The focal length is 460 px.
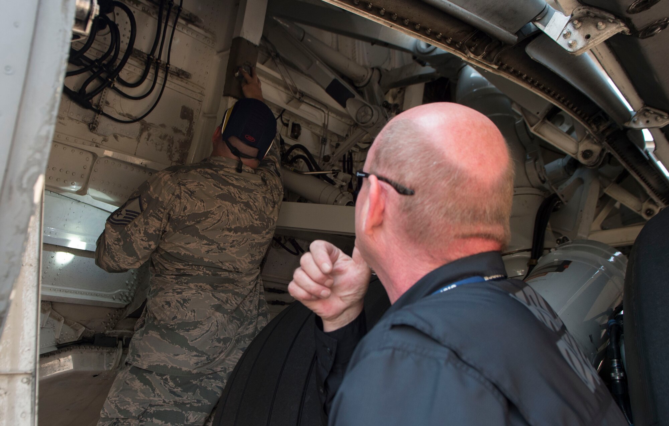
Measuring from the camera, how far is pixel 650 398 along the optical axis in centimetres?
112

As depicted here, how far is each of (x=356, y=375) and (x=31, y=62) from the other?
25.0 inches

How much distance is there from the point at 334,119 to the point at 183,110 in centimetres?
131

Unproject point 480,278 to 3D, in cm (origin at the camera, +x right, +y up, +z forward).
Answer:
(26, -12, 82)

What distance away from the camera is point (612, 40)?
1.45 m

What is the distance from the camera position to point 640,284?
132cm

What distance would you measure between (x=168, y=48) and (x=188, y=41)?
0.17 metres

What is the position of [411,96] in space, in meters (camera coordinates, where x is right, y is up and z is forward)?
(0.66, 1.01, 3.94)

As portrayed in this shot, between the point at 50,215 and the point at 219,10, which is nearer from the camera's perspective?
the point at 50,215

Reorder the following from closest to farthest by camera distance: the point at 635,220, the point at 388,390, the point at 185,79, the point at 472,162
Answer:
the point at 388,390
the point at 472,162
the point at 185,79
the point at 635,220

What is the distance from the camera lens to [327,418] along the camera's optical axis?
3.95 ft

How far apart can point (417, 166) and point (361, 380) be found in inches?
15.3

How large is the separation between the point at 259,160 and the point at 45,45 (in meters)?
1.90

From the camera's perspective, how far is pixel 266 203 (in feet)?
8.24

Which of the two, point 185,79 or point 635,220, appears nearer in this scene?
point 185,79

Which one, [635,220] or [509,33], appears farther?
[635,220]

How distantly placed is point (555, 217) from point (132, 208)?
2836mm

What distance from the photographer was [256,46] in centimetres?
282

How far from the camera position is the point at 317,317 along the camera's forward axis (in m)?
1.20

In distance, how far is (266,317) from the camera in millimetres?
2559

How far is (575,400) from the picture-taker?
0.71m

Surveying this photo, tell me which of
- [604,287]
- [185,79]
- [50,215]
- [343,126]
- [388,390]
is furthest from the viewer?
[343,126]

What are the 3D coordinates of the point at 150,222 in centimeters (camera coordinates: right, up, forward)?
(-85, -4, 211)
